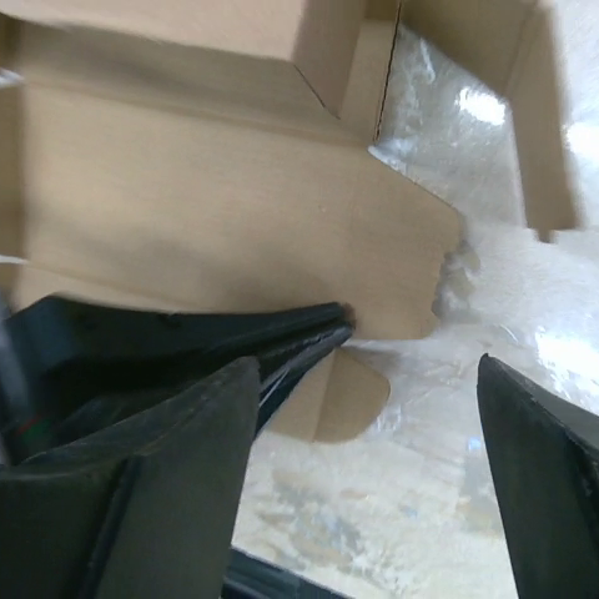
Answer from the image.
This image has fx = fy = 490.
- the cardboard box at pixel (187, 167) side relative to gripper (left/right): left
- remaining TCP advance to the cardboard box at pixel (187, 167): 113 millimeters
